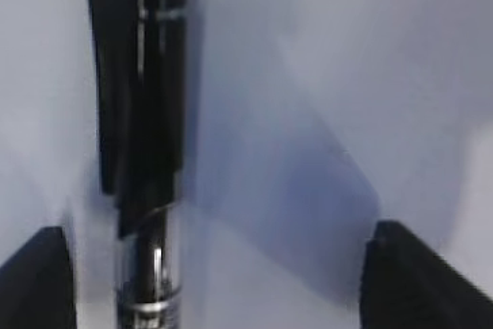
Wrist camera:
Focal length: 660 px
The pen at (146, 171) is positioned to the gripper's left.
